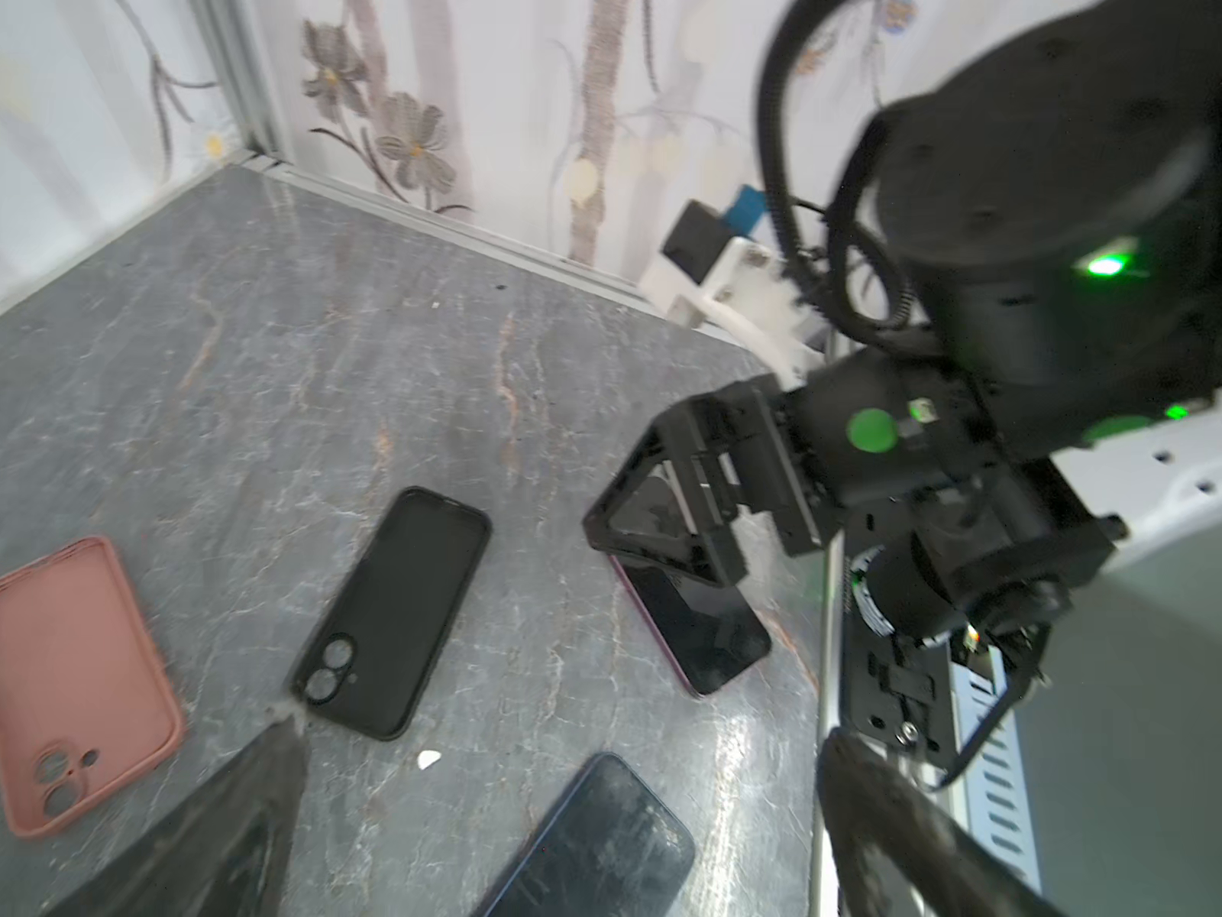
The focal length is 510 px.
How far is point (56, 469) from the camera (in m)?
0.362
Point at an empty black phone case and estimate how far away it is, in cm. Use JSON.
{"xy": [394, 612], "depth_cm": 33.8}
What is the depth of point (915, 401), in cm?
17.6
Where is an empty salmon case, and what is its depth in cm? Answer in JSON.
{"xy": [69, 682], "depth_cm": 29.2}
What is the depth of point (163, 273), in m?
0.477
